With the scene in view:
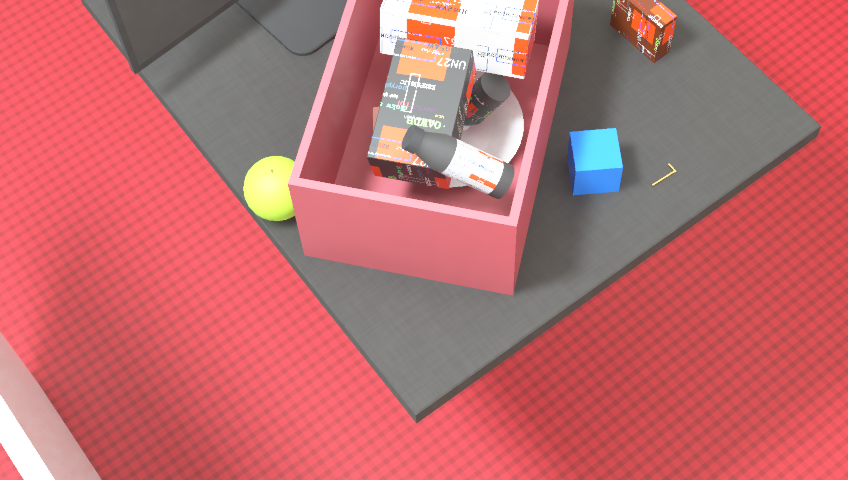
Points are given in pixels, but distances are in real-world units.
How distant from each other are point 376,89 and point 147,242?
1.090 m

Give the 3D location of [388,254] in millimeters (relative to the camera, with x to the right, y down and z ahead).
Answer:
(-42, 17, 1613)

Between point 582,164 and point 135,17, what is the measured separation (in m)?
0.566

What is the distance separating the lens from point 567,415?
8.278 ft

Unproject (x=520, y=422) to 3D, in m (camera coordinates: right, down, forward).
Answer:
(0.179, 0.338, 2.520)

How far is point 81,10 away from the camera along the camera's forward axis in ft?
9.898

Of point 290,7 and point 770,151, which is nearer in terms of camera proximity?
point 770,151

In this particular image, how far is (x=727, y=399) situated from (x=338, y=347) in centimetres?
73.7

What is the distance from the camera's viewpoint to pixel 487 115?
1.693m

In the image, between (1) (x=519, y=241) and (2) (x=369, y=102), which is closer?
(1) (x=519, y=241)

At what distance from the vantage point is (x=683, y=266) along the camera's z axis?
2663 millimetres

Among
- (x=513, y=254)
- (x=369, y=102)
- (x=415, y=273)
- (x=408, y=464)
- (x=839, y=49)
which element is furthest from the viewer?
(x=839, y=49)

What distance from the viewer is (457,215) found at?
58.72 inches

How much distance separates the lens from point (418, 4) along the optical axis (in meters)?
1.635

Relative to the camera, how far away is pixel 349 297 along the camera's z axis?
1.638 meters

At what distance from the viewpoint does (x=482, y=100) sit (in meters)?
1.664

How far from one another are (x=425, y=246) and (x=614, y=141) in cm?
27.9
